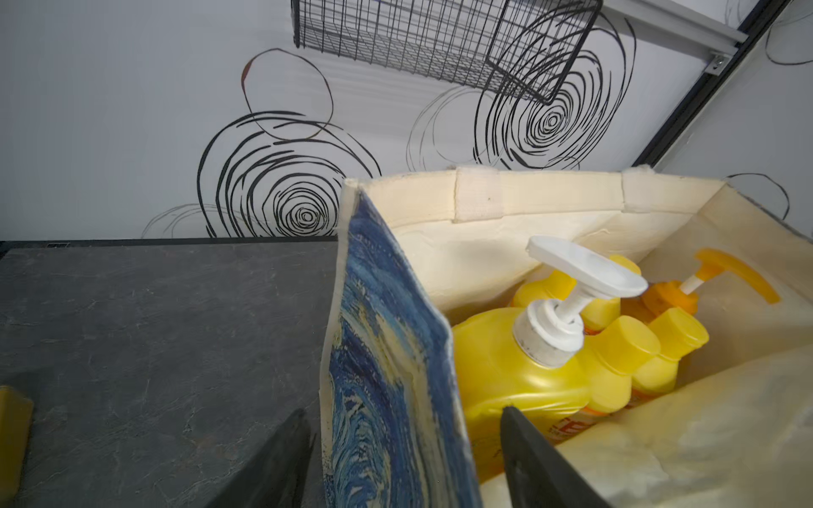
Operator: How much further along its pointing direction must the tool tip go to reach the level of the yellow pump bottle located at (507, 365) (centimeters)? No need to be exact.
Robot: 6 centimeters
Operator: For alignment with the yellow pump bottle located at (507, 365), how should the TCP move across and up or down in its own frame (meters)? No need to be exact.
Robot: 0.06 meters to the right, 0.05 meters down
